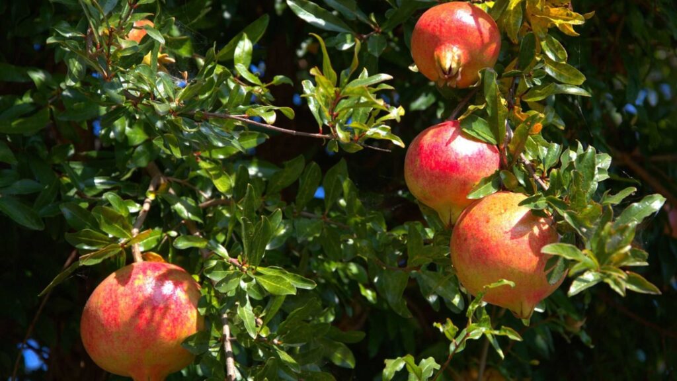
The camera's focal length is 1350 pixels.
Would a ruler show the ripe pomegranate at [503, 251] as wider than 6 centimetres? Return a boolean. -> True
Tell me how long the branch at [276, 127] is, end to end. Use cm. -> 17.0 centimetres.
Which of the ripe pomegranate at [503, 251] and the fruit stem at [145, 210] is at the front, depth-wise? -> The ripe pomegranate.
